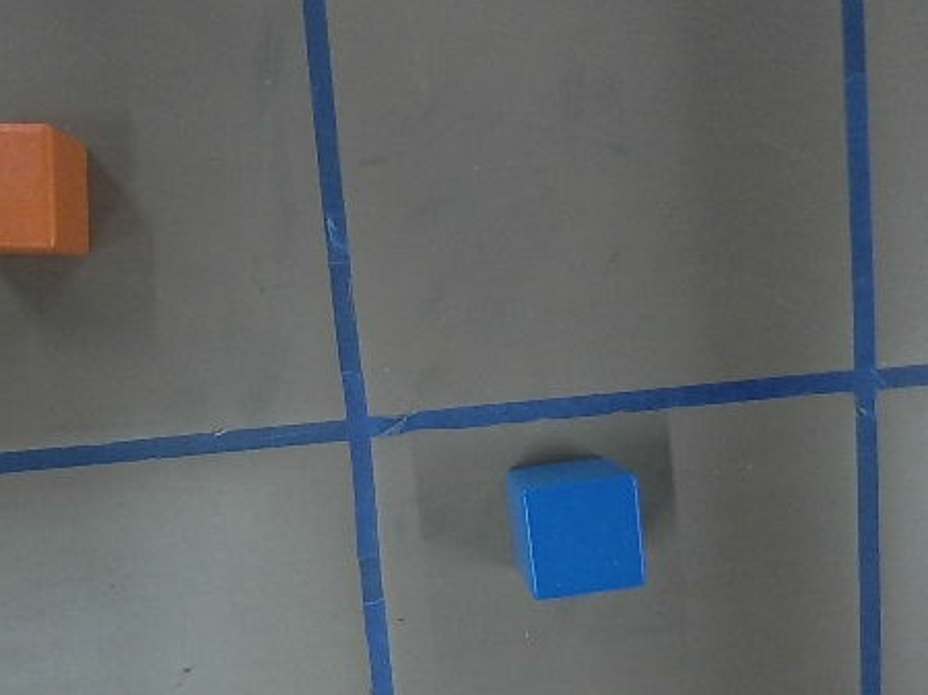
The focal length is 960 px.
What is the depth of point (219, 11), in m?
0.421
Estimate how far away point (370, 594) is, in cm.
45.8
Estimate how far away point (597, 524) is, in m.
0.403
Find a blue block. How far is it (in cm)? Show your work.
Position in the image: (574, 510)
Opposite edges: (569, 463), (586, 592)
Apparent size = √((586 - 569)² + (592 - 463)²) = 130 px
Physical size ≈ 5.8 cm
Distance from the camera = focal length · physical size / apparent size = 960 · 5.8 / 130 = 42.8 cm
